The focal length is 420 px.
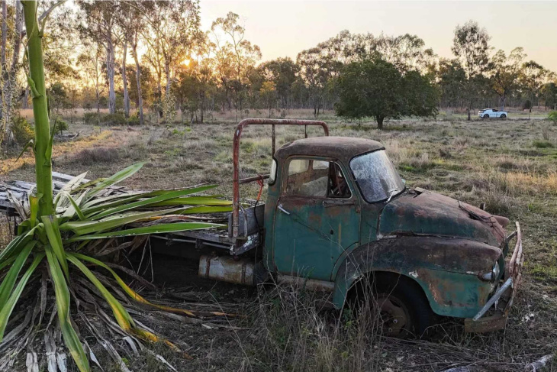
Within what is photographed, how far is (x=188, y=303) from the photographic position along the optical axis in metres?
4.41

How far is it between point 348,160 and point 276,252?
1186mm

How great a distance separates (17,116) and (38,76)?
1874 centimetres

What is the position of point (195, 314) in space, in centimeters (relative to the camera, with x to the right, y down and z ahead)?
(-83, 128, 420)

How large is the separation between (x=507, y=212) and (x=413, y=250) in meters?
5.81

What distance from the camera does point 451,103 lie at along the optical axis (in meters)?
78.8

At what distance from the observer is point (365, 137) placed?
23.5m

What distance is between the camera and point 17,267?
385 cm

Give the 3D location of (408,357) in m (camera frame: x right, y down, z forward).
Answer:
(1.11, 1.47, 3.59)

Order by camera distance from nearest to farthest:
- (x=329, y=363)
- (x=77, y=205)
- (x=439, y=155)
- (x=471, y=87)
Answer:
(x=329, y=363), (x=77, y=205), (x=439, y=155), (x=471, y=87)

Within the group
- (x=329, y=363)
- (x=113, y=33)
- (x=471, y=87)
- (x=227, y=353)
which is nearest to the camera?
(x=329, y=363)

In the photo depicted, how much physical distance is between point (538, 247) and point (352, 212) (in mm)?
4263

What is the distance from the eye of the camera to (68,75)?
1085 inches

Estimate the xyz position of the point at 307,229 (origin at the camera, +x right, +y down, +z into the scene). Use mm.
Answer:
(282, 429, 4141)

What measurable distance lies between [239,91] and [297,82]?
11.2m

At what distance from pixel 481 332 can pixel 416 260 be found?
896 mm

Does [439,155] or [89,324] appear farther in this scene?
[439,155]

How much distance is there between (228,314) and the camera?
4.13 meters

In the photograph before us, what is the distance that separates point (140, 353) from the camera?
11.5 ft

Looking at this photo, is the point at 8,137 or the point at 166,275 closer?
the point at 166,275

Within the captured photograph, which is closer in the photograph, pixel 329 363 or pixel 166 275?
pixel 329 363

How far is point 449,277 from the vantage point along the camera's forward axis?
360 centimetres

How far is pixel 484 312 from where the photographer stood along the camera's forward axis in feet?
11.6
